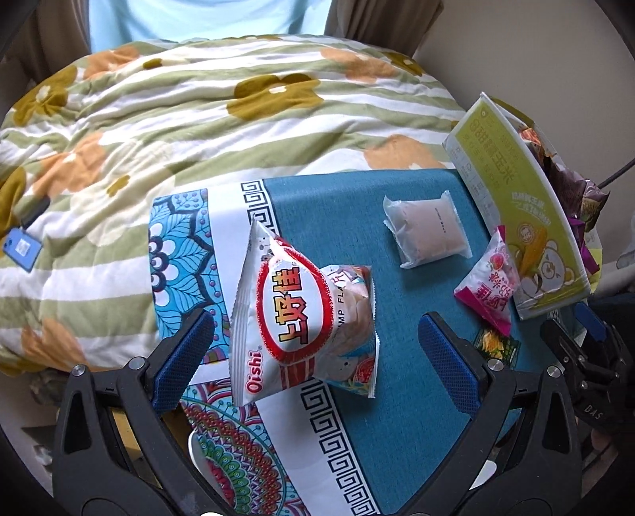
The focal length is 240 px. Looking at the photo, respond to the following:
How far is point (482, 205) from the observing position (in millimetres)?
284

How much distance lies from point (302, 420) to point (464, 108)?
1.302 metres

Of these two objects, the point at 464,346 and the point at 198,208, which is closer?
the point at 464,346

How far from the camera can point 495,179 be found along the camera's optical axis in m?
0.249

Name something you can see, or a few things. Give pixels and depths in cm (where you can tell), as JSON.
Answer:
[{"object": "floral quilt", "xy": [198, 118], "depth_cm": 47.7}, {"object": "box", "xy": [516, 206], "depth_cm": 22.6}, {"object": "blue phone", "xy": [20, 247]}, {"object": "blue tablecloth", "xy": [397, 416], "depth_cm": 17.0}]

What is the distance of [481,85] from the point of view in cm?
75.3

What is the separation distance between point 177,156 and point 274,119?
229 millimetres

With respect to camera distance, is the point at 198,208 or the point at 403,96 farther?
the point at 403,96

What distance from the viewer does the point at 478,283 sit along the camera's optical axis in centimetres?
22.2

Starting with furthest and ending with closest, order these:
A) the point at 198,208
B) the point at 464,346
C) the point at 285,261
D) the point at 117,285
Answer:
1. the point at 117,285
2. the point at 198,208
3. the point at 285,261
4. the point at 464,346

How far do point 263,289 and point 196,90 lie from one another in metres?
0.636

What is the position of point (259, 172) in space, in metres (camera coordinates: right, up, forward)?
(-0.108, 0.130, 0.432)

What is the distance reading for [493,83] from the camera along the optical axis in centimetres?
68.9

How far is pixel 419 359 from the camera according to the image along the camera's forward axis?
7.79 inches

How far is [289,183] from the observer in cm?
25.3

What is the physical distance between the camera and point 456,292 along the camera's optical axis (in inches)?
9.17

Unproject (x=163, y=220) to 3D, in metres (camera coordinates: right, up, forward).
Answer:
(-0.145, 0.021, 0.197)

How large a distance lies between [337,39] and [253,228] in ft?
3.823
